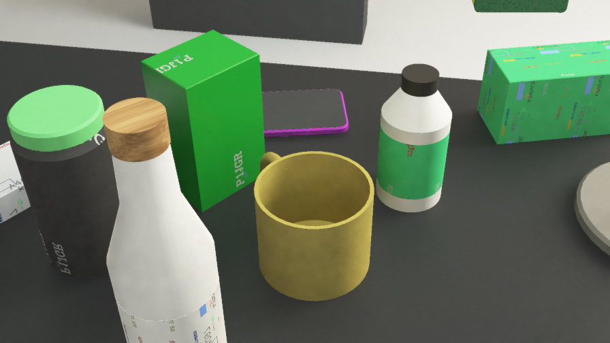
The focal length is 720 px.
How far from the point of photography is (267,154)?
59.1 centimetres

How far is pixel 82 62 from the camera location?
2.745ft

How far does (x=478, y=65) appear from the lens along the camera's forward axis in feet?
6.83

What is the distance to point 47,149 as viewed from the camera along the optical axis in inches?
19.29

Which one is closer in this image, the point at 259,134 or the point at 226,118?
the point at 226,118

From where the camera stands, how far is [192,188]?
0.62 metres

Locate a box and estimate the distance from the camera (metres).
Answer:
(210, 114), 0.583 metres

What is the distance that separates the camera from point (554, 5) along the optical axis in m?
0.49

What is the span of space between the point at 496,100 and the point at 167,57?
12.50 inches

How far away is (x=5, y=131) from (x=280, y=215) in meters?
0.32

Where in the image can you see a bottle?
[413, 142]

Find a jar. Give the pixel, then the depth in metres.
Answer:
(67, 175), 0.502 metres

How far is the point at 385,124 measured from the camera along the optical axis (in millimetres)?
591

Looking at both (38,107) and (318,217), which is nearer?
(38,107)

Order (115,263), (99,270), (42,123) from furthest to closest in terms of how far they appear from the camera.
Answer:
(99,270) > (42,123) > (115,263)

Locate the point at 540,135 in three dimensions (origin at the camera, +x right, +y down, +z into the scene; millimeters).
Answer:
(231, -35, 704)

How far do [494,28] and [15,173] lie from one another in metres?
1.88

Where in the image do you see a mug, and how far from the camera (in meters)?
(313, 202), 0.605 meters

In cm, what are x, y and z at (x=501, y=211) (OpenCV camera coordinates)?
(17.2, 3.5, 63.0)

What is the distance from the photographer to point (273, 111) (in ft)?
2.43

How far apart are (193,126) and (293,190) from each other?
97 millimetres
